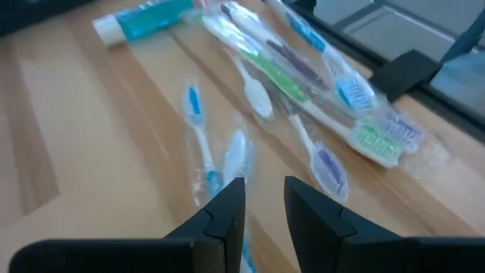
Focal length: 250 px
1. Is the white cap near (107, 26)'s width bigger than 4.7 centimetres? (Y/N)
N
